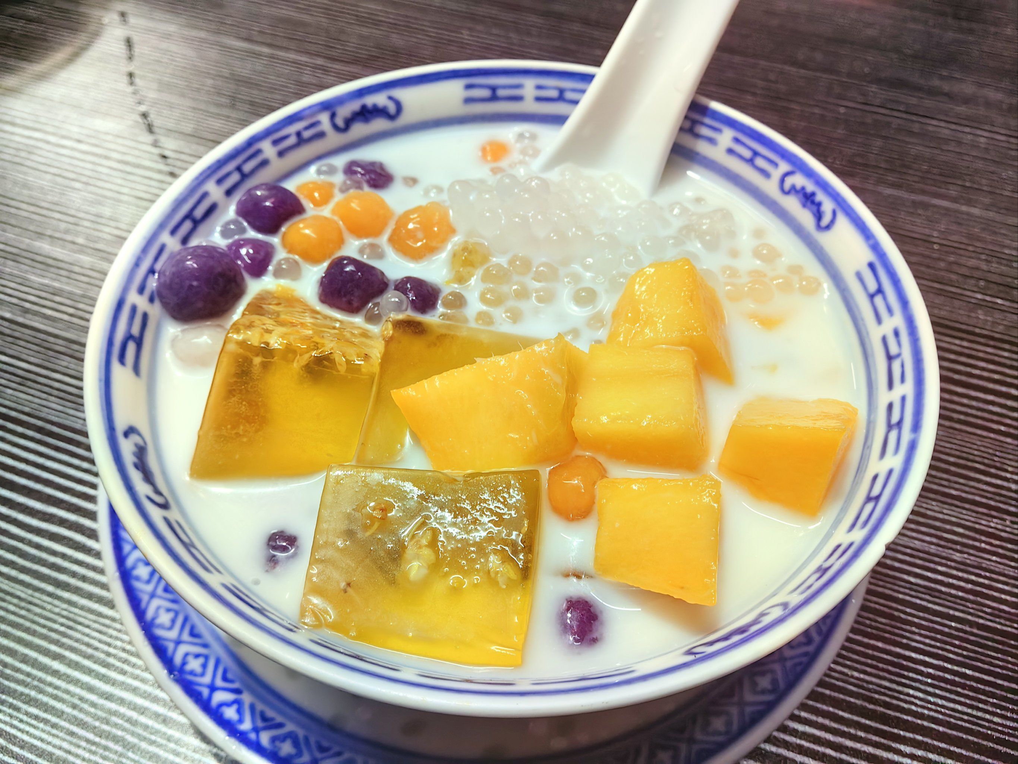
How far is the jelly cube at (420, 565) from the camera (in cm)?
12.2
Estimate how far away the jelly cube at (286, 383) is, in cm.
14.3
